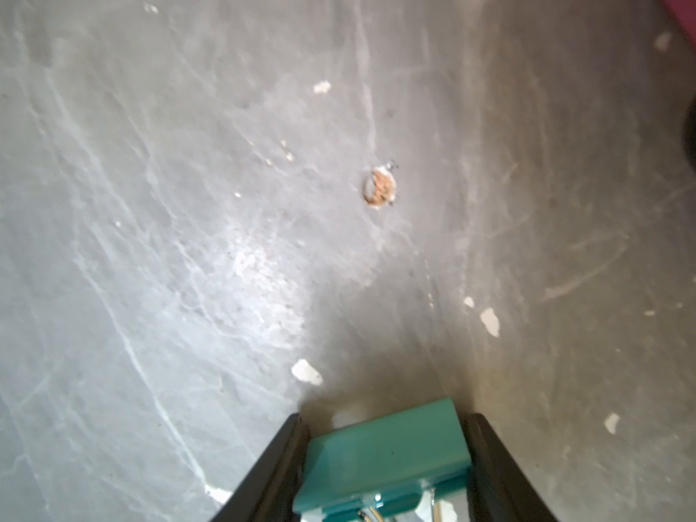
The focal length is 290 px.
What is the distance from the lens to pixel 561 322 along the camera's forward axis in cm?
8.4

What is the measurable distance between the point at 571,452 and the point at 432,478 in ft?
0.18

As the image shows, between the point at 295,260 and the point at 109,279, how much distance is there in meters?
0.06

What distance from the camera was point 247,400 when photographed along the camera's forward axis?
101mm

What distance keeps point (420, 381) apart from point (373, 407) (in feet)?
0.06

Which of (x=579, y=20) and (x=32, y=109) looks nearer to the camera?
(x=579, y=20)

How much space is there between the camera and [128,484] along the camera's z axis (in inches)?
4.43

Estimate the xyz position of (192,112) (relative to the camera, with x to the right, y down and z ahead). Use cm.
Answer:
(-4.2, -3.8, 8.5)

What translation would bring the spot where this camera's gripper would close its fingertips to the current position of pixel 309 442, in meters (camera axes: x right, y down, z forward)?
(-0.023, 0.004, 0.002)

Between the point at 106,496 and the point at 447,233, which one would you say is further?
the point at 106,496

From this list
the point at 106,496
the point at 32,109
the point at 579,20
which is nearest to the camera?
the point at 579,20

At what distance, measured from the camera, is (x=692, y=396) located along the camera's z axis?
83mm

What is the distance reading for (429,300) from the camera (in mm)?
88

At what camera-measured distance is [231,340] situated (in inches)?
3.84

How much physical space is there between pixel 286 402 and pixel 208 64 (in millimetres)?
95

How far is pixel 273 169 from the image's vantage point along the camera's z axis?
0.282 feet

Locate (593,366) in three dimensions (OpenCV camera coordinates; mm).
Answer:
(79, 31, 85)

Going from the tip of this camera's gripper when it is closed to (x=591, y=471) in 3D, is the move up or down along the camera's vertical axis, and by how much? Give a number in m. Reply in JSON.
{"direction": "down", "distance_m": 0.017}

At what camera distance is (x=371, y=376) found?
0.09m

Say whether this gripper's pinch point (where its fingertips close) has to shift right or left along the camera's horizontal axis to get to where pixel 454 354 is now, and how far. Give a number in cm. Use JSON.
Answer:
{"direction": "right", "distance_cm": 2.3}

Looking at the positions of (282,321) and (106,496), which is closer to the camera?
(282,321)

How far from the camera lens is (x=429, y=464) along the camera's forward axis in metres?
0.08

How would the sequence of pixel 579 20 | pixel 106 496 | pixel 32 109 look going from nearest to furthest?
pixel 579 20, pixel 32 109, pixel 106 496

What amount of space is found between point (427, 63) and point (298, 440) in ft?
0.34

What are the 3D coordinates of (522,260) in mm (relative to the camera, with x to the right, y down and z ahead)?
(52, 0, 82)

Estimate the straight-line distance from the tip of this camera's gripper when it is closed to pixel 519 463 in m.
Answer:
0.05

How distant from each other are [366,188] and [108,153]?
7.3 cm
